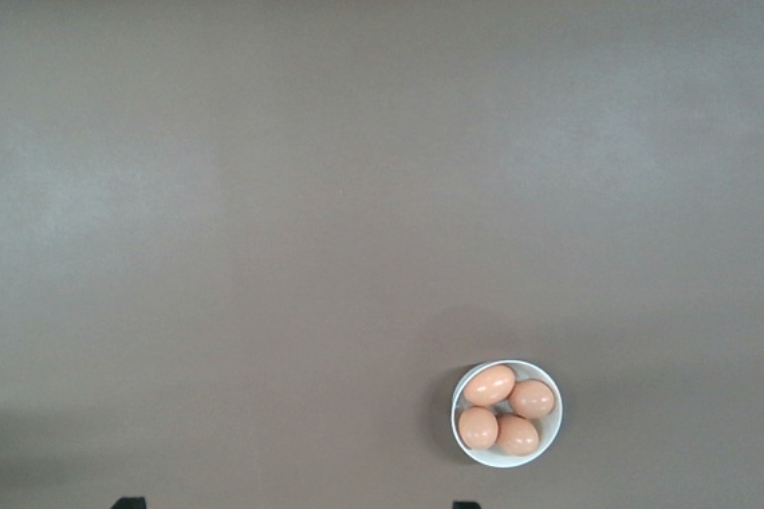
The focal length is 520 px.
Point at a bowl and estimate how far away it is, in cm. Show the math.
Location: (547, 427)
Edges: (451, 413), (562, 413)
Span in the image = 562 - 451 = 111 px
Real span: about 11.7 cm
Depth = focal length * real span / span in the image = 520 * 11.7 / 111 = 54.8 cm
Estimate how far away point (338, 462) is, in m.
0.596
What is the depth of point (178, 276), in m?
0.561
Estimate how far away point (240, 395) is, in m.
0.582
